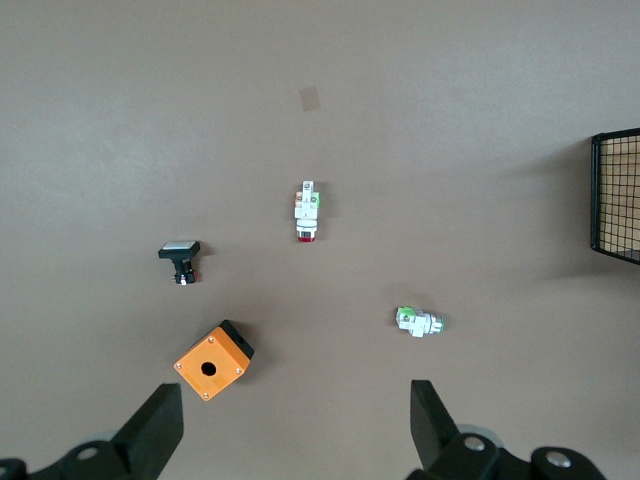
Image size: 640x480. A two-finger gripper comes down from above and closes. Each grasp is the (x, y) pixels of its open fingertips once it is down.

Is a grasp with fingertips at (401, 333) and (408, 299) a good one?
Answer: Yes

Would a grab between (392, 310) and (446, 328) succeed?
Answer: Yes

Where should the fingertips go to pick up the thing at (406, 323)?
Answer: [[408, 336], [419, 299]]

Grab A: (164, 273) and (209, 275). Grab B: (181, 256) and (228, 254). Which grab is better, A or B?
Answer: A

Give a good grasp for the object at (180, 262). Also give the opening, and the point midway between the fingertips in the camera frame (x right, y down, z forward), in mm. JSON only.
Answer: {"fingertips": [[162, 261], [206, 255]], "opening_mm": 68, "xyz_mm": [-205, 21, 571]}

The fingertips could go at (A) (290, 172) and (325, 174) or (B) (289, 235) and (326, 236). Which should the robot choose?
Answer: B

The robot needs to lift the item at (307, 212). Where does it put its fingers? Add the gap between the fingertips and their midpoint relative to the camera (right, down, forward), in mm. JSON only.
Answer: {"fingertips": [[290, 209], [325, 212]], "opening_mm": 50, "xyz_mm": [-21, -47, 546]}

